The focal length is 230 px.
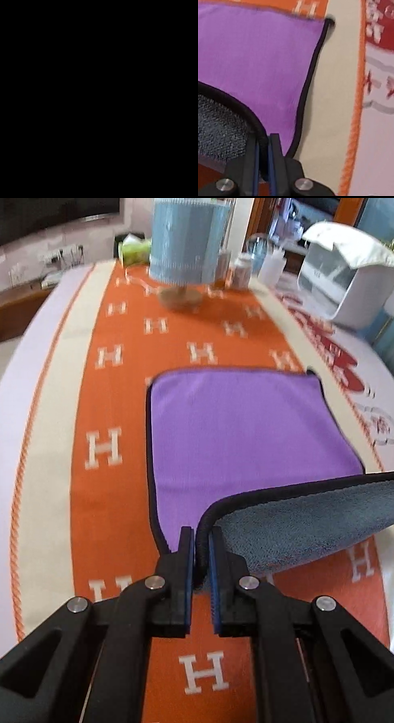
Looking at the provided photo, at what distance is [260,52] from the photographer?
0.314 m

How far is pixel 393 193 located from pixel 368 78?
16.0cm

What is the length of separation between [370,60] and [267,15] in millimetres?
185

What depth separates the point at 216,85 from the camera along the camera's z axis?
27.6 centimetres

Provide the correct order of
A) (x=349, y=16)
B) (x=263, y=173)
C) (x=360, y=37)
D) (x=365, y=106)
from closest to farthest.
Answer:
(x=263, y=173)
(x=365, y=106)
(x=360, y=37)
(x=349, y=16)

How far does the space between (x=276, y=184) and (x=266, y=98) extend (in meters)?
0.197

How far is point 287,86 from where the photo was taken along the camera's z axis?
283 millimetres

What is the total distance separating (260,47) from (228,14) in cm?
10.4

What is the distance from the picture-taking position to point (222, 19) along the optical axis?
35.0 centimetres

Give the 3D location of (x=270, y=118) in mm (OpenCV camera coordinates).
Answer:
(-29, 23, 256)

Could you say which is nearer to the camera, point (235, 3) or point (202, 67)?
point (202, 67)

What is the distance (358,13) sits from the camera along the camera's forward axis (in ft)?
1.318

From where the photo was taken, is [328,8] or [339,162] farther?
[328,8]

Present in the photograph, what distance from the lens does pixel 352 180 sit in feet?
0.749

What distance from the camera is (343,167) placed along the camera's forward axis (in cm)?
23.7

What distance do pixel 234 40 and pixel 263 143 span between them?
24.8 centimetres

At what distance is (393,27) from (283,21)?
0.701 feet

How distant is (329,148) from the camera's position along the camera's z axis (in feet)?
0.814

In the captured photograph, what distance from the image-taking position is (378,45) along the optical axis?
1.162 feet

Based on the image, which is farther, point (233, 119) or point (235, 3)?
point (235, 3)

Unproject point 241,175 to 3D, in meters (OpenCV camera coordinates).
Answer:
(-0.020, 0.030, 0.083)

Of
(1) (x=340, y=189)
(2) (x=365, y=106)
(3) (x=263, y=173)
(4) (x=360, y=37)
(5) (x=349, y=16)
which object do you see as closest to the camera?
(3) (x=263, y=173)

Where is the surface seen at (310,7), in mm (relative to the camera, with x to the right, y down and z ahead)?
(31, -166, 397)
